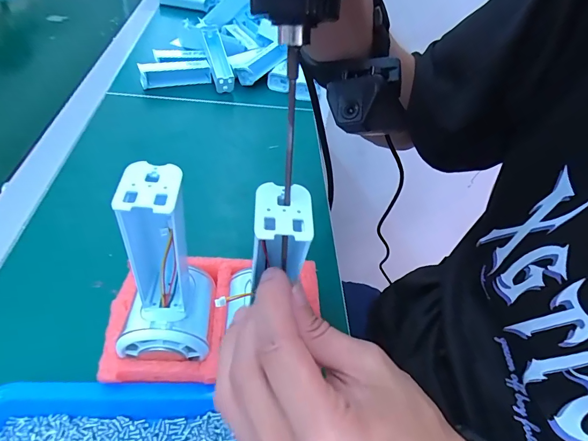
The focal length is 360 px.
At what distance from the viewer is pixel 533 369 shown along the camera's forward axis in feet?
0.767

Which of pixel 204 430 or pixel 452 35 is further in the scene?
pixel 452 35

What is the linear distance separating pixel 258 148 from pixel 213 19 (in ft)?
1.266

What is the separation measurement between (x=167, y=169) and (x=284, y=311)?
0.087m

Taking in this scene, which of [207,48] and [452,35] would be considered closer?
[452,35]

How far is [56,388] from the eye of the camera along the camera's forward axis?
0.745 ft

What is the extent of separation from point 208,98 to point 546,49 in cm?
43.5

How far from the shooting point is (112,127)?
1.552 feet

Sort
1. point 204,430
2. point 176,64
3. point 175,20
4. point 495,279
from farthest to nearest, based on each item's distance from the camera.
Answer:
point 175,20
point 176,64
point 495,279
point 204,430

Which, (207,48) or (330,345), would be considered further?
(207,48)

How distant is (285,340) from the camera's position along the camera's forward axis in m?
0.140

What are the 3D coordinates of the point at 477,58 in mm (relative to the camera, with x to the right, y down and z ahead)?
(128, -113, 253)

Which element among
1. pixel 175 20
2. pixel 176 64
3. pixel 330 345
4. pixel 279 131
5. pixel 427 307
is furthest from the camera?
pixel 175 20

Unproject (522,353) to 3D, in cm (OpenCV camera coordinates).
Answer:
(15.2, 8.9, 24.2)

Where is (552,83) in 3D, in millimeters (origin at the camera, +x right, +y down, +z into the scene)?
(161, -85, 226)

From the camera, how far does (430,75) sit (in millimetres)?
283

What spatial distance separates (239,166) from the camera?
1.441ft

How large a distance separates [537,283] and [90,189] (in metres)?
0.421

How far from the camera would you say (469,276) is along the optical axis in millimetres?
326

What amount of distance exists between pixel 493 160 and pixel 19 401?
0.387 meters

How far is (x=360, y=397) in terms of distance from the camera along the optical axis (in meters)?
0.143

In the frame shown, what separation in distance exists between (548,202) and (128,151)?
1.420 ft

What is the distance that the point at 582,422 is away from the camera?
0.217m
